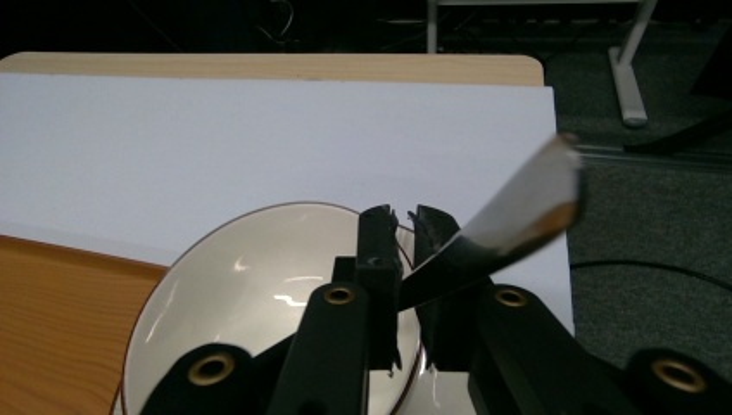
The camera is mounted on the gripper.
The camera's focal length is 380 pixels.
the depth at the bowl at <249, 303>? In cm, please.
Along the camera's viewing axis, the bowl at <249, 303> is 18.5 centimetres out.
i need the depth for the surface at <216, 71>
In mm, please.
Looking through the camera, the surface at <216, 71> is about 476 millimetres away.
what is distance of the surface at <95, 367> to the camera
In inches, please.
Along the camera's viewing axis, the surface at <95, 367> is 8.4 inches out.
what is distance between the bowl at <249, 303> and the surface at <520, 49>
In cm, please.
The distance separating the bowl at <249, 303> and the surface at <520, 49> is roughly 184.0 centimetres.
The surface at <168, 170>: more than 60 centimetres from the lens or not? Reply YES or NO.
NO
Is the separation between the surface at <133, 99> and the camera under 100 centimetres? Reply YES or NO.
YES
